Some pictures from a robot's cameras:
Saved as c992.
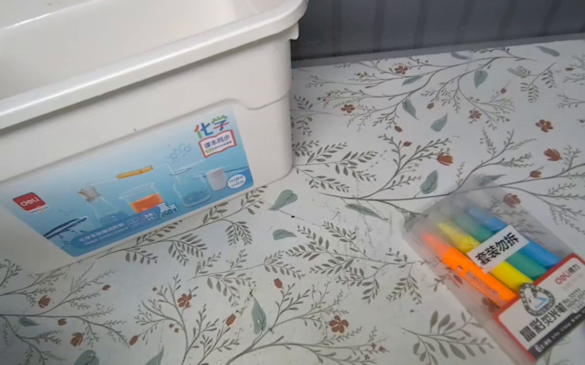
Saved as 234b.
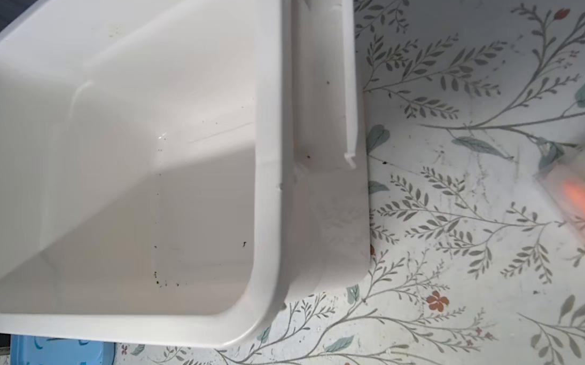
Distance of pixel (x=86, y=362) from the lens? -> Roughly 45.7 centimetres from the viewpoint.
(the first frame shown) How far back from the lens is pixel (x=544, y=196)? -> 33.7 centimetres from the camera.
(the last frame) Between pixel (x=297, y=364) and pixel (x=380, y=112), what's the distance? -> The distance is about 21.7 centimetres.
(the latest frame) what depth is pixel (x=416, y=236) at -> It's 27.2 centimetres away.
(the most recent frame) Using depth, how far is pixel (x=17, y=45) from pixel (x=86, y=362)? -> 35.5 centimetres
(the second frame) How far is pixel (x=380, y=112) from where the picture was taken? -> About 31.4 centimetres from the camera.
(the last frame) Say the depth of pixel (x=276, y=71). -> Pixel (x=276, y=71) sits about 16.1 centimetres away.
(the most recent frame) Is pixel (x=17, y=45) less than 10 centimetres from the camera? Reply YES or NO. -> NO
